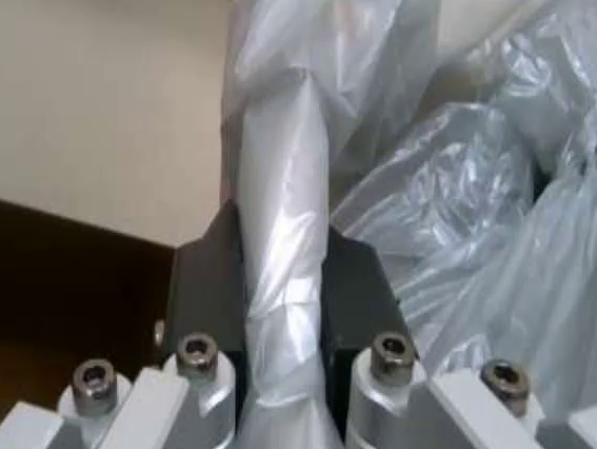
Between point (x=19, y=30) and point (x=18, y=317), the one lying at greater depth is point (x=18, y=317).
Point (x=529, y=158) and point (x=594, y=111) are 2.2 cm apart.
The depth of point (x=158, y=42) is 28.9 cm.
Point (x=19, y=30) lies at a distance from point (x=18, y=317) of about 38.1 cm.
